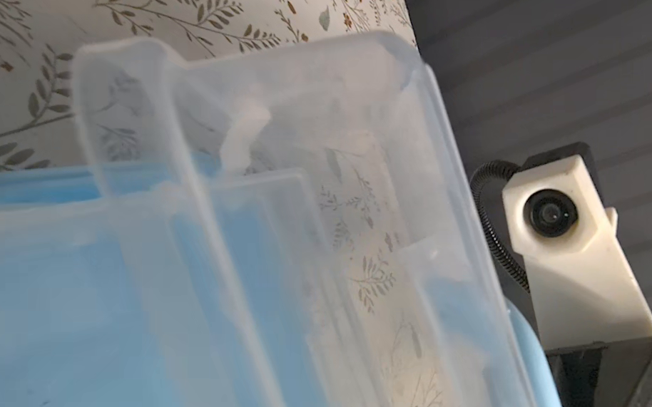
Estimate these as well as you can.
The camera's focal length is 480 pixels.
Has the spot at pixel <536, 48> got more than 370mm of space between it and the camera? Answer yes or no.
yes
What's the difference between how far the spot at pixel <460, 1> is and how far the spot at pixel <349, 30> is from the camera? Measure in millimetres.
168mm
Does the spot at pixel <565, 95> sit beyond the 800mm mark from the camera? Answer yes or no.
no
What's the range from the camera to the spot at pixel <207, 4>? Measure in millimetres.
359mm
